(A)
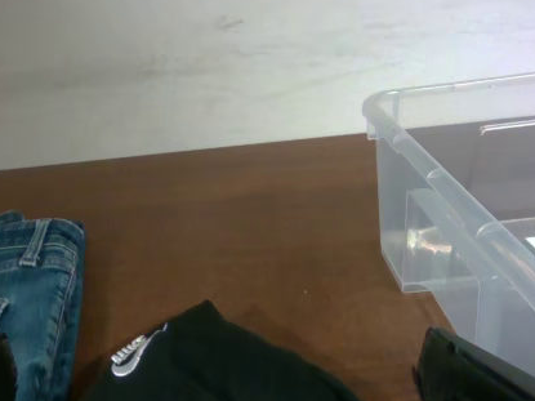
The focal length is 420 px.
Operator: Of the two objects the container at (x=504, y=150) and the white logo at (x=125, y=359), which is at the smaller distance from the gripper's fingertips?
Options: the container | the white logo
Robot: the white logo
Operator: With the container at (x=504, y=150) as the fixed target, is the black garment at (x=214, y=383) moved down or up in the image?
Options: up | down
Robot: up
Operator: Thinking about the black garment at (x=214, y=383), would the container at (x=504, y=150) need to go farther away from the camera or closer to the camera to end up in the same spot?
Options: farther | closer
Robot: closer
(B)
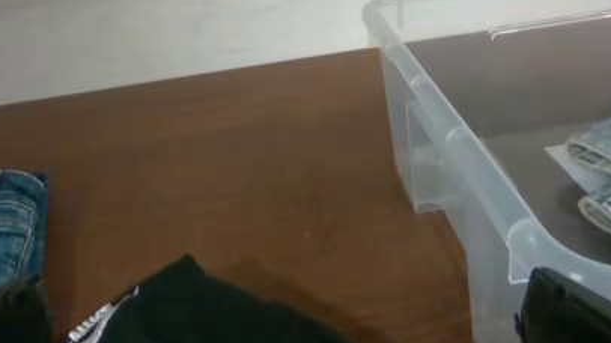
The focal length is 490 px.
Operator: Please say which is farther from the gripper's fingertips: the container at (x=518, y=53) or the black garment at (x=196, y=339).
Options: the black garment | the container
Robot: the container
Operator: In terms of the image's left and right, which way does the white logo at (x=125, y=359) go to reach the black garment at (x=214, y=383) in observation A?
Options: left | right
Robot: right
